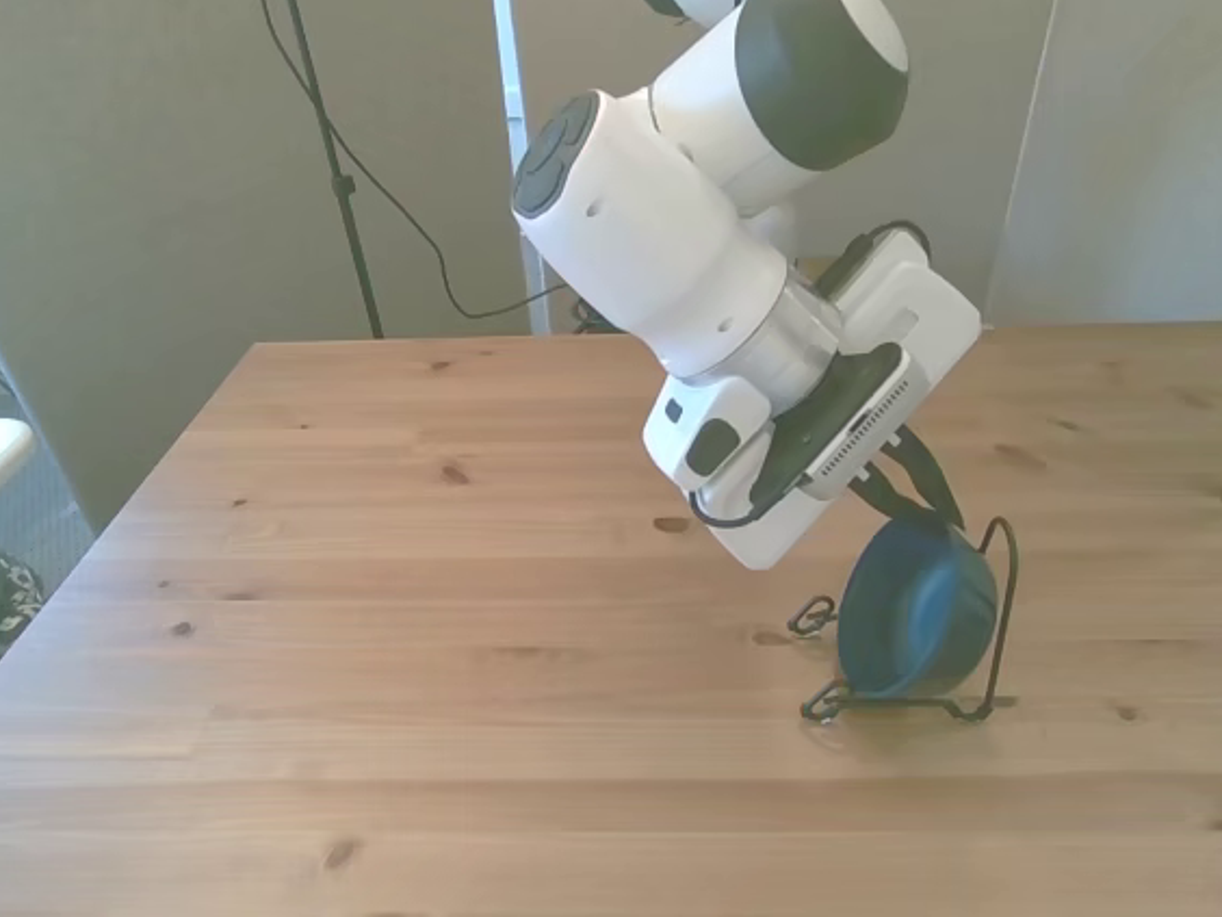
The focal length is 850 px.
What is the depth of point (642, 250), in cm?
40.0
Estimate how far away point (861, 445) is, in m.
0.495
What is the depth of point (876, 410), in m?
0.489
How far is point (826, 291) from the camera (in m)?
0.472
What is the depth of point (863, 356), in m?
0.479
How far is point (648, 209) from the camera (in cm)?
39.5
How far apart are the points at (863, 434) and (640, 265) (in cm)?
17.8
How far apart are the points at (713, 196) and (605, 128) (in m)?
0.064
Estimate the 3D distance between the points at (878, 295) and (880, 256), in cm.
2.5
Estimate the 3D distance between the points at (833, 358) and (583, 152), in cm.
17.8
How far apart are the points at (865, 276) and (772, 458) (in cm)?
11.4
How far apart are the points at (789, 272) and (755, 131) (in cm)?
7.3
